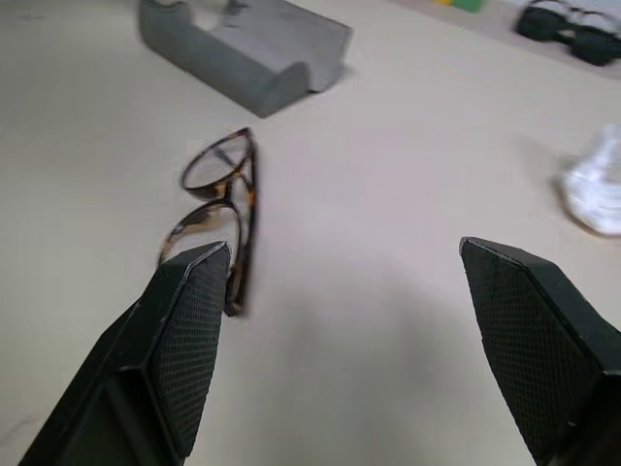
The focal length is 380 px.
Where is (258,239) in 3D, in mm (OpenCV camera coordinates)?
(-25, 3, 200)

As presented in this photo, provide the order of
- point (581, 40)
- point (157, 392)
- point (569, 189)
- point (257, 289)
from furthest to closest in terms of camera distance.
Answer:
point (581, 40)
point (569, 189)
point (257, 289)
point (157, 392)

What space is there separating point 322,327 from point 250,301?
0.116ft

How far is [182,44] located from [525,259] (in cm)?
30.6

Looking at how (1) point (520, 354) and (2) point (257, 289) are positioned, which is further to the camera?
(2) point (257, 289)

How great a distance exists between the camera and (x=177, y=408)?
0.07m

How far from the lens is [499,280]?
8.2 cm

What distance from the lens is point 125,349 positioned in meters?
0.06

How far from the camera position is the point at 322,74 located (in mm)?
331

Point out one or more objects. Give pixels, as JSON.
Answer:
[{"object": "glasses", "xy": [218, 209]}]

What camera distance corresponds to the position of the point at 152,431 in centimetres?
6.2

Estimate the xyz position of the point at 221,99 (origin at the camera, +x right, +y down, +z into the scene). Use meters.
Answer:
(-0.066, -0.104, 0.297)

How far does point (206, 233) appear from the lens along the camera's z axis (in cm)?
19.8

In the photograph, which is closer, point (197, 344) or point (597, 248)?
point (197, 344)

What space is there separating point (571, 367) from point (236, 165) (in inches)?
8.12

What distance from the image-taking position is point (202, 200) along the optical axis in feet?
0.70

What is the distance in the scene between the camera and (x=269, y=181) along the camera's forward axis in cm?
23.3

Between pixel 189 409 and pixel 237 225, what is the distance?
0.14 metres
